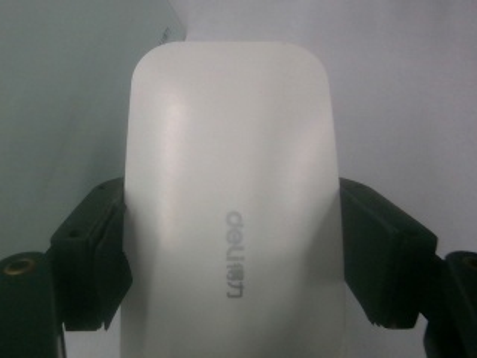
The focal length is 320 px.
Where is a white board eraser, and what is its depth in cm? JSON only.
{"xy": [233, 225], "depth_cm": 8.4}
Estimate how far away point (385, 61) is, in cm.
18.2
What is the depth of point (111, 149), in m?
0.16
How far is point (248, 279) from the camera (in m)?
0.08
